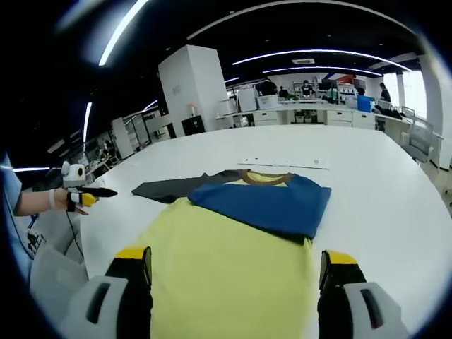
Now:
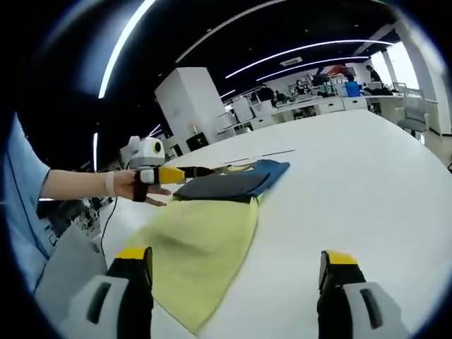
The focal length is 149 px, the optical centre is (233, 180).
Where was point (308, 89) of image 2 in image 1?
[313, 91]
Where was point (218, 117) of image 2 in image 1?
[220, 102]
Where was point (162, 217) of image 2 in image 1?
[163, 235]
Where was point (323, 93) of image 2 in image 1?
[329, 98]
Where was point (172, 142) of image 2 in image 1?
[166, 120]
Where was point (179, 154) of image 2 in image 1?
[171, 135]
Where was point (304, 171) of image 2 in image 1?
[349, 206]
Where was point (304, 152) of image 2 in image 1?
[341, 176]
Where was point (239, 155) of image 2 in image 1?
[258, 157]
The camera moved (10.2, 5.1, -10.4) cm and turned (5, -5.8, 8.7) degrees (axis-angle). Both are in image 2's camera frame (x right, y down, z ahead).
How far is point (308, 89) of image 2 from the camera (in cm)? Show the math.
In image 1: (313, 91)
Lens distortion: too large to triangulate
Estimated depth ≈ 460.4 cm
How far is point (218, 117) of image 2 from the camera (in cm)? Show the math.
In image 1: (220, 102)
Lens distortion: too large to triangulate
Estimated depth ≈ 265.8 cm
